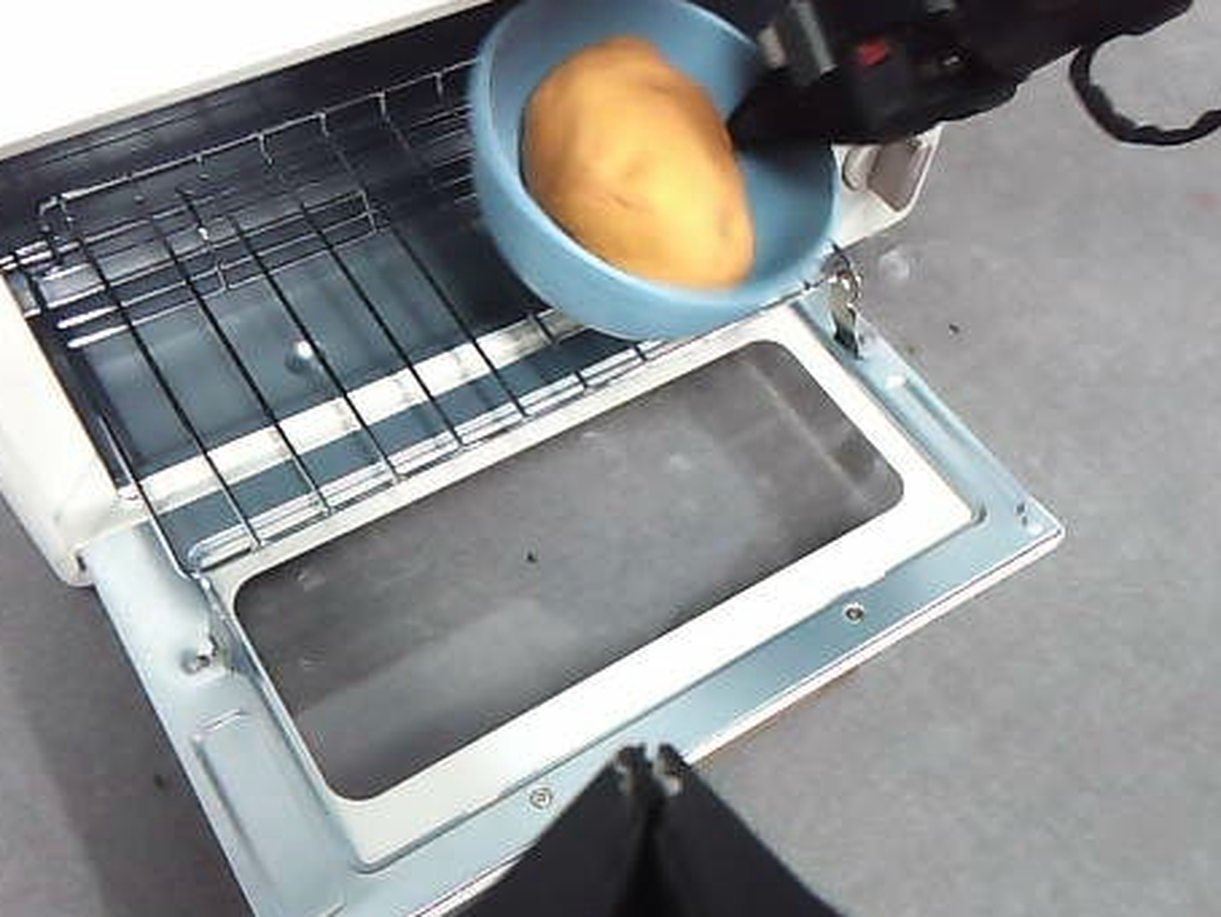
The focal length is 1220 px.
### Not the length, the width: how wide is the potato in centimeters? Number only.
9

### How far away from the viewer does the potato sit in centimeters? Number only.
39

